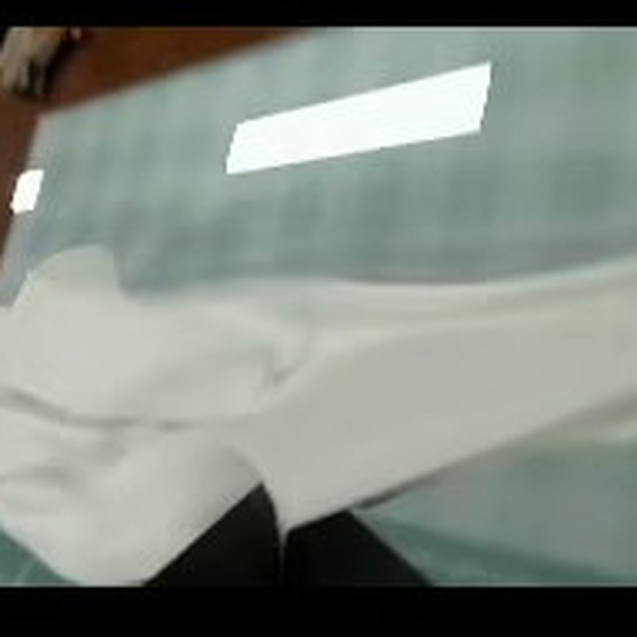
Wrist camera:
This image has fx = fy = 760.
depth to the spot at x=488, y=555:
0.470 meters
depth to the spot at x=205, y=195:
0.720 meters
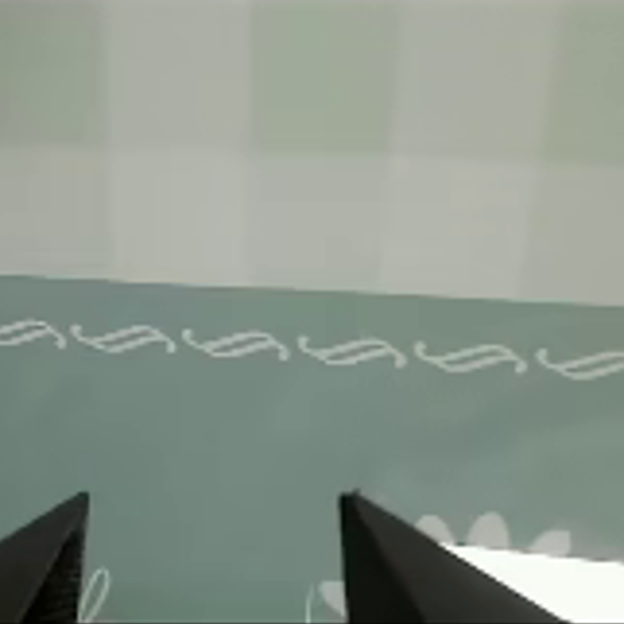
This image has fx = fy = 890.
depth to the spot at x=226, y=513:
0.307 meters
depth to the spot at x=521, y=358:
0.284 meters
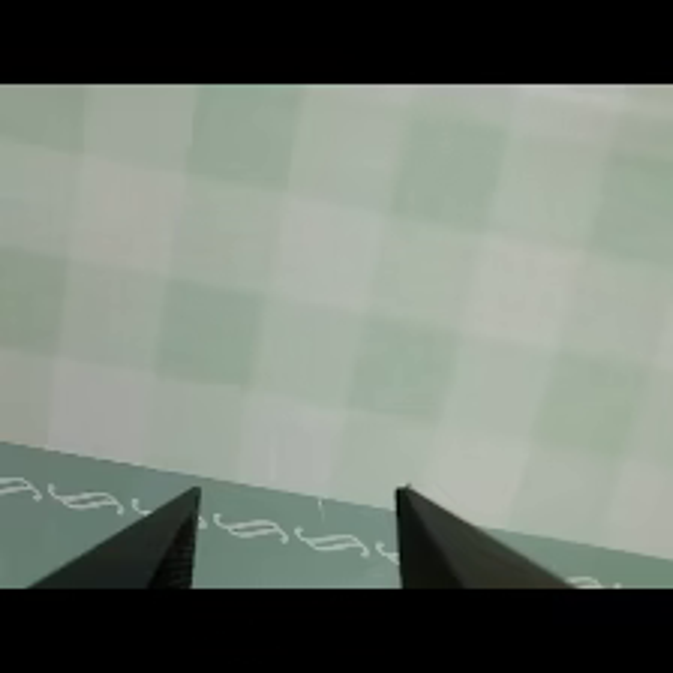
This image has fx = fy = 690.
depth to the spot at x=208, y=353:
0.288 meters
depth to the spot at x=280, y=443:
0.296 meters
